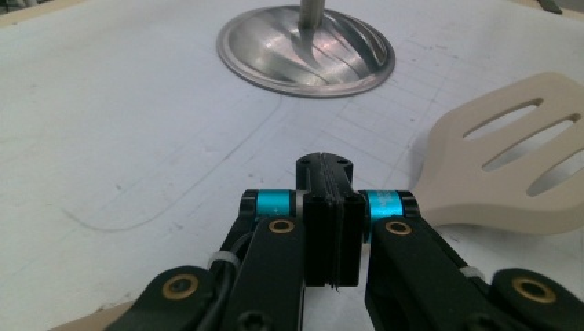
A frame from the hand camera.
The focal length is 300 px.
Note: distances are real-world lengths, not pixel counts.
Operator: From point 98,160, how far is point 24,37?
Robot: Approximately 0.157 m.
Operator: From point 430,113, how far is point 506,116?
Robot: Approximately 0.056 m.
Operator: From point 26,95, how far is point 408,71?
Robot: Approximately 0.271 m.
